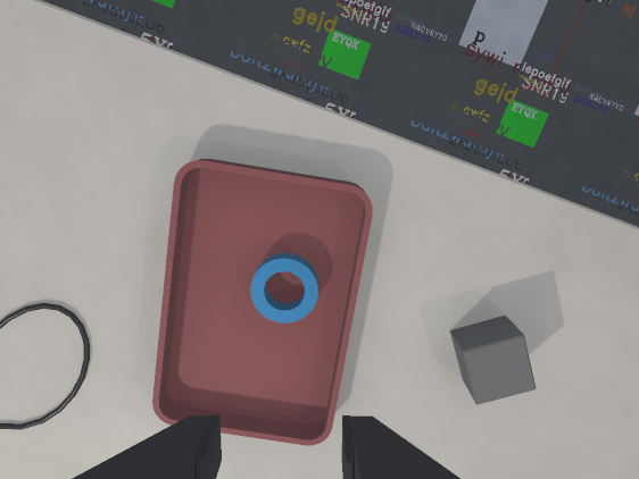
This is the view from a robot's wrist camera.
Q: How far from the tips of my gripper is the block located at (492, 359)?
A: Roughly 32.1cm
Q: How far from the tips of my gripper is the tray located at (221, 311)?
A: Roughly 33.3cm
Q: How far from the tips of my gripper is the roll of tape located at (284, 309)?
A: Roughly 30.9cm
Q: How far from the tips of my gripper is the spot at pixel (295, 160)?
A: Roughly 32.4cm
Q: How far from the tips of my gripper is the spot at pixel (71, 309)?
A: Roughly 38.4cm
